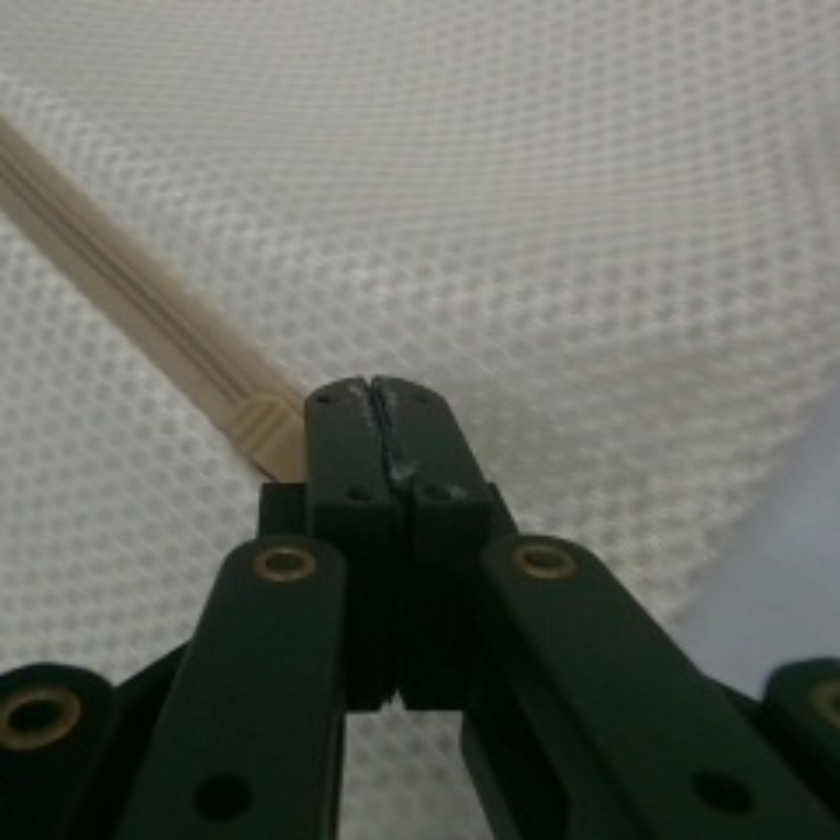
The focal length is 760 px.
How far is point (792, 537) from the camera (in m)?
0.112
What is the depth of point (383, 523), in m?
0.077
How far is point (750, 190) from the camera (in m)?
0.126
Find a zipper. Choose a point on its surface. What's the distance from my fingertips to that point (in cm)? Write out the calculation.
Where the fingertips would meet: at (384, 463), depth ≈ 11.2 cm
Zipper: at (57, 211), depth ≈ 14.9 cm
Ahead = object depth − fingertip depth = 14.9 − 11.2 = 3.7 cm
Right of the fingertips ≈ -6.1 cm
Down from the fingertips ≈ -4.7 cm
Total distance = √(ahead² + right² + down²) = √(3.7² + (-6.1)² + (-4.7)²) = 8.5 cm
